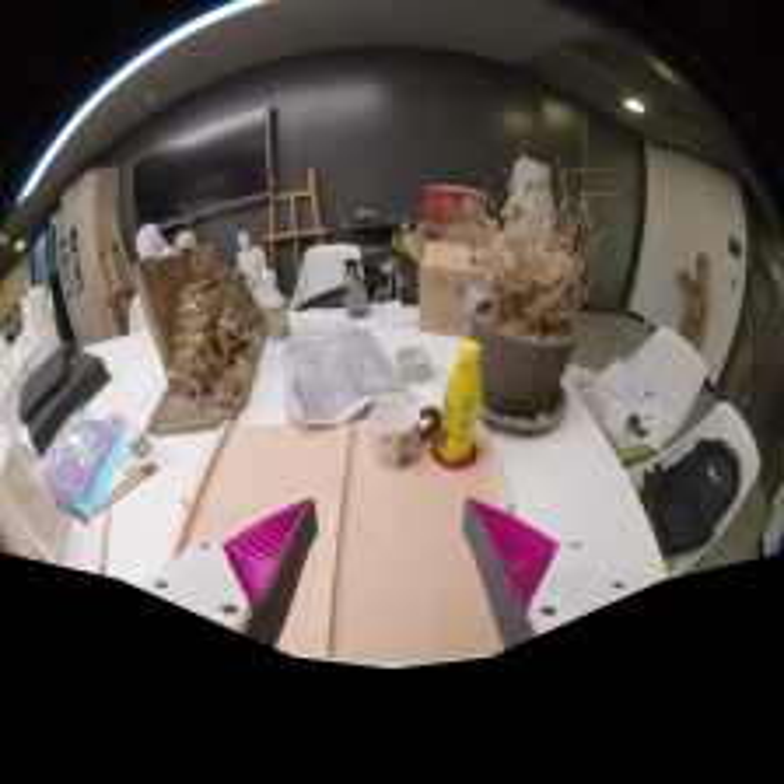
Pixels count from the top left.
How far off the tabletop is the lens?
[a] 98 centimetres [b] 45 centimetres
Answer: b
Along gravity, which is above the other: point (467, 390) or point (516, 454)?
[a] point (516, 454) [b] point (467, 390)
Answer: b
